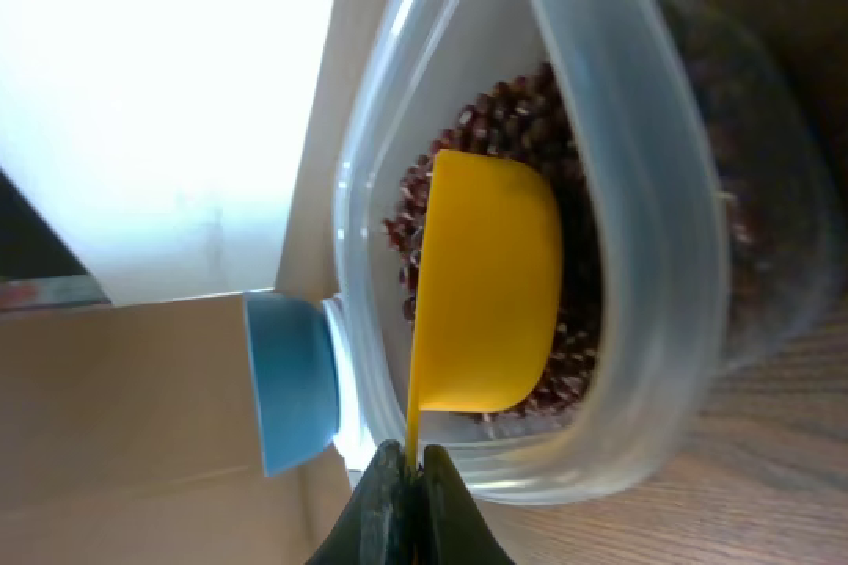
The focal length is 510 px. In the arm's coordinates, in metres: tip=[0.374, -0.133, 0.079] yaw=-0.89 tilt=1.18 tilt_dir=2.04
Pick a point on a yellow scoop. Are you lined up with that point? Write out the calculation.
Yellow scoop: pixel (492, 253)
Spot straight below the gripper: (749, 387)
Error right in the image ≈ -0.010 m
Error up in the image ≈ 0.038 m
Image right, in the arm's axes = (cos(yaw), sin(yaw)) = (cos(-0.89), sin(-0.89)) = (0.629, -0.777)
Image up, in the arm's axes = (-sin(yaw), cos(yaw)) = (0.777, 0.629)
Move = error right × image right + error up × image up = -0.010 × (0.629, -0.777) + 0.038 × (0.777, 0.629) = (0.023, 0.032) m
New position = tip + move = (0.374, -0.133) + (0.023, 0.032) = (0.397, -0.101) m
Length of the move = √(0.023² + 0.032²) = 0.039 m
Lined up (within 0.02 m)? 0.039 ≥ 0.02, so no
